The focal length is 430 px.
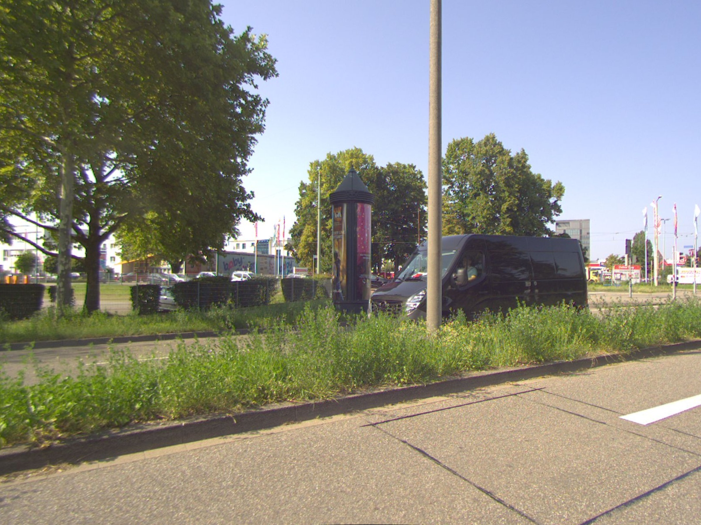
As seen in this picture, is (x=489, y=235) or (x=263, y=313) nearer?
(x=263, y=313)

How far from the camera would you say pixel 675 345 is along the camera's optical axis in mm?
7926

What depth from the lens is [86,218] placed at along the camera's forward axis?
65.9 feet

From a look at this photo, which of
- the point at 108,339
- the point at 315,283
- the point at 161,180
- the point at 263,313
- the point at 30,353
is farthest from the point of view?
the point at 315,283

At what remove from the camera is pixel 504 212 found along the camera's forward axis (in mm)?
60846

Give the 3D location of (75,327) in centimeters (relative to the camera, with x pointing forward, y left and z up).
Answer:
(1042, 640, -145)

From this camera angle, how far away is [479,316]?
7861 mm

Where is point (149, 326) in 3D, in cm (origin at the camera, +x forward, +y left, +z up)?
(1108, 502, -153)

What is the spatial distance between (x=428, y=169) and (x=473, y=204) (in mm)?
59124

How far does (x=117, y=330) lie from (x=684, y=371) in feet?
37.7

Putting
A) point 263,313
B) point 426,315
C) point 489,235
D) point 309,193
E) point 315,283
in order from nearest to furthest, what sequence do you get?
1. point 426,315
2. point 263,313
3. point 315,283
4. point 489,235
5. point 309,193

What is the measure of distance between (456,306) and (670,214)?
2717 inches

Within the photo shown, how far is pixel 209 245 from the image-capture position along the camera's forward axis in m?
20.1

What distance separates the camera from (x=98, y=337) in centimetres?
1034

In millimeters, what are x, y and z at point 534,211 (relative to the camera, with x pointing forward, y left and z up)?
(64268, -28043, 7504)

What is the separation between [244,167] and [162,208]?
425cm

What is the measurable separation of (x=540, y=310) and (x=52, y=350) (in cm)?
964

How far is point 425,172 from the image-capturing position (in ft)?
20.5

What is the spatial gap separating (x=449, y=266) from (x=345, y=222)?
5341mm

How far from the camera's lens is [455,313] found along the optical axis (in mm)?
7274

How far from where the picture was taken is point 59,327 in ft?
34.4

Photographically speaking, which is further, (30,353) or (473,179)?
(473,179)

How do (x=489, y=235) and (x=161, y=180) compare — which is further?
(x=489, y=235)
